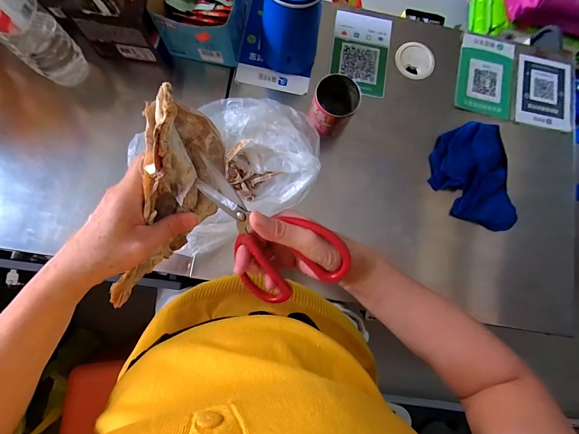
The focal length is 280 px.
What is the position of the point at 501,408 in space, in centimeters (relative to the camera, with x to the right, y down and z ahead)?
(18.8, 17.0, 25.0)

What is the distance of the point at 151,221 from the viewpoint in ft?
0.849

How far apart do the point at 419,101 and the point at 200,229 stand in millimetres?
414

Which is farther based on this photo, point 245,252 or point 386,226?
point 386,226

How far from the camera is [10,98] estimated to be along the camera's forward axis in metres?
0.569

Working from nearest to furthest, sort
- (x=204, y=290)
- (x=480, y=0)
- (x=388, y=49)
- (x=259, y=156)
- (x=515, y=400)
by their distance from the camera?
(x=515, y=400), (x=204, y=290), (x=259, y=156), (x=388, y=49), (x=480, y=0)

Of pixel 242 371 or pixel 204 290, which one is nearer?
pixel 242 371

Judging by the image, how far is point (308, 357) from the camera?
0.807 ft

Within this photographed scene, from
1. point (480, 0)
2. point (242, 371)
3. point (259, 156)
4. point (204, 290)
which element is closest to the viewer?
point (242, 371)

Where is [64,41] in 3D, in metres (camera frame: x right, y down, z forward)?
(-0.311, -0.243, 0.390)

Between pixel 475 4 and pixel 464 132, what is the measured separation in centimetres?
145.4

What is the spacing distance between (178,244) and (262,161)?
6.99 inches

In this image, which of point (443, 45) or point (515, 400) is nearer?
point (515, 400)

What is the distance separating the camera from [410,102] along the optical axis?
476mm

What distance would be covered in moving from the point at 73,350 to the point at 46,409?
25.0cm

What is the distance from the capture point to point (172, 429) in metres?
0.147

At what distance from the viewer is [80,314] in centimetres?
99.7

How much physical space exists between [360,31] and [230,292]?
0.477 m

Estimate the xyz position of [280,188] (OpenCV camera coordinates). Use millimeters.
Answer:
(-13, -42, 419)

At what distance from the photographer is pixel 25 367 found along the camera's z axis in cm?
22.1

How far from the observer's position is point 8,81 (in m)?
0.553

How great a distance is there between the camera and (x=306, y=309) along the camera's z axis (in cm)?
33.3

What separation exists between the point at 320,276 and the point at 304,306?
3.55 inches
